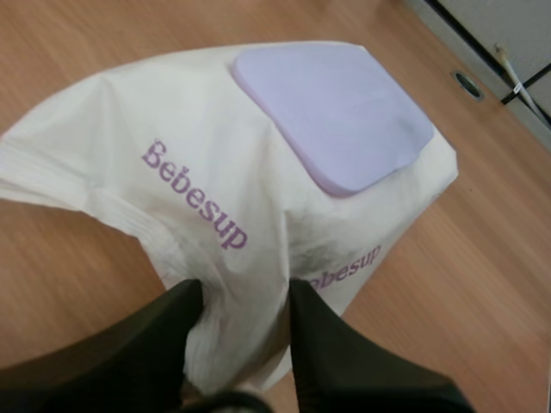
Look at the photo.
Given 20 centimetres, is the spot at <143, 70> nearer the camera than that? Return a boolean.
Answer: true
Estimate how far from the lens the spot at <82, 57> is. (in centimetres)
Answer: Estimated at 20.5 centimetres.
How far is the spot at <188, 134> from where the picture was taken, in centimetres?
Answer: It's 10.5 centimetres away.
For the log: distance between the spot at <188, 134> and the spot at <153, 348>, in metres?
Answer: ~0.062 metres
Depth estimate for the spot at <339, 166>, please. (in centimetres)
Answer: Roughly 11.5 centimetres from the viewpoint.
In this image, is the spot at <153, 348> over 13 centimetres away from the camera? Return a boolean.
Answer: false
